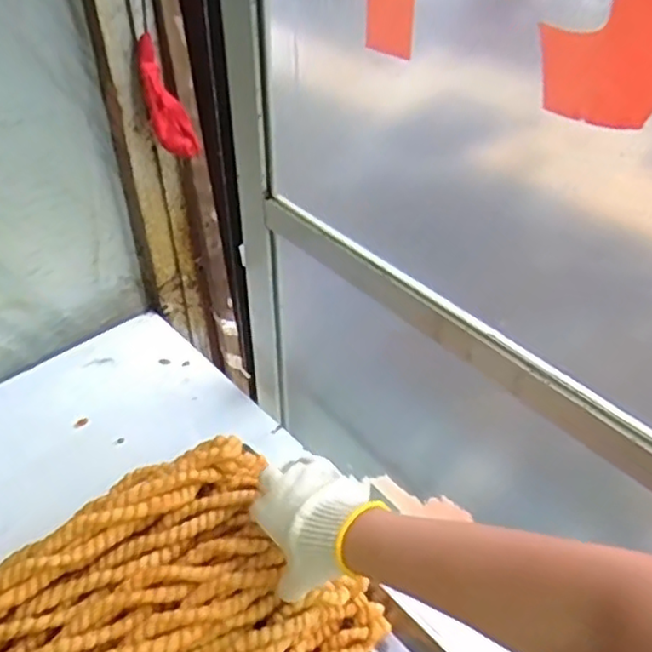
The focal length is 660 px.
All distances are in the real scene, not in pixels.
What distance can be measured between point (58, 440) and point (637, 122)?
847mm

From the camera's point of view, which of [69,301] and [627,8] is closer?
[627,8]

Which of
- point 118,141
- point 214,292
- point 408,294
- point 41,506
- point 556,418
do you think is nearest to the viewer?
point 556,418

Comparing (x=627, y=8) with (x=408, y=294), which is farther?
(x=408, y=294)

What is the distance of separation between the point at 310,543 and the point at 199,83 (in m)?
0.717

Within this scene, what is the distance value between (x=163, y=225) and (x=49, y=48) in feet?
1.016

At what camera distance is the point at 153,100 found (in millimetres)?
933

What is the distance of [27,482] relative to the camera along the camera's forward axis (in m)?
0.895

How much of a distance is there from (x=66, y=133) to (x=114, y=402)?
40.4 centimetres

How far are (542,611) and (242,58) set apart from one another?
0.589m

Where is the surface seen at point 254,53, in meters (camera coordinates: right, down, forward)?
(-0.074, -0.281, 0.683)

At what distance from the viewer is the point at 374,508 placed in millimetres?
529

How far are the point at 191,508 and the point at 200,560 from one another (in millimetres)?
52

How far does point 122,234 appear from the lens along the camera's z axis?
43.99 inches

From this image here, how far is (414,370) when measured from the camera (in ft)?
3.009

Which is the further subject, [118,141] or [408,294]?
[118,141]

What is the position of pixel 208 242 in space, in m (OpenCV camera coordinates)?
(-0.201, -0.144, 1.138)

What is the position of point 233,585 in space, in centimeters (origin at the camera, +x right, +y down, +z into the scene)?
(-8.2, 23.1, 59.1)

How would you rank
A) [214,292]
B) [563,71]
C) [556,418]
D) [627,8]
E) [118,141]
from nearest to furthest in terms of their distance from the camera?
1. [627,8]
2. [563,71]
3. [556,418]
4. [118,141]
5. [214,292]

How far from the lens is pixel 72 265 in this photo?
1082 mm

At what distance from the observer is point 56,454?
93.5cm

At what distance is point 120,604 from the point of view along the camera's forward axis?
0.573m

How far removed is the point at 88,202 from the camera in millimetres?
1050
